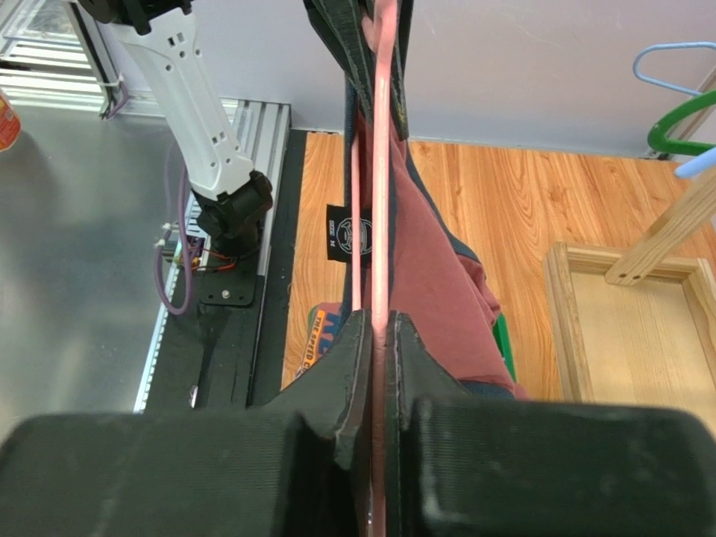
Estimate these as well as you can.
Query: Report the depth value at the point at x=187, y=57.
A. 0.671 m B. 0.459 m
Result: B.
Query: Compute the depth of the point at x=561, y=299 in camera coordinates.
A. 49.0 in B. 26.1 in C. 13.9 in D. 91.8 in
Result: B.
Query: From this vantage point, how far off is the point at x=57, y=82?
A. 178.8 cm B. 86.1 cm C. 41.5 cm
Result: B.
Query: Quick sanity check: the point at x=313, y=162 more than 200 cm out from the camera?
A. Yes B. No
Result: B.
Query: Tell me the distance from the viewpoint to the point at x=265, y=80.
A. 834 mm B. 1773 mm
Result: A.
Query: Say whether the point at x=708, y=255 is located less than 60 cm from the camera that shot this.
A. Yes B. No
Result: B.
